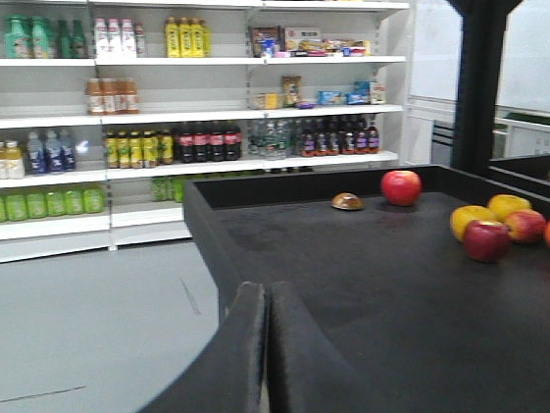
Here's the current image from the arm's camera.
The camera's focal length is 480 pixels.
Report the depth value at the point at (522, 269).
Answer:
Around 868 mm.
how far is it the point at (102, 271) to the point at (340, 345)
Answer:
Looks like 2029 mm.
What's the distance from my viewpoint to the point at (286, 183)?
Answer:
Looks like 1222 mm.
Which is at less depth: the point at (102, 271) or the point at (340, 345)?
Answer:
The point at (340, 345), by the look of it.
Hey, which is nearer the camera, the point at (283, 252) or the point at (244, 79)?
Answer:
Pretty sure it's the point at (283, 252).
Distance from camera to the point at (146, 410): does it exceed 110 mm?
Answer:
no
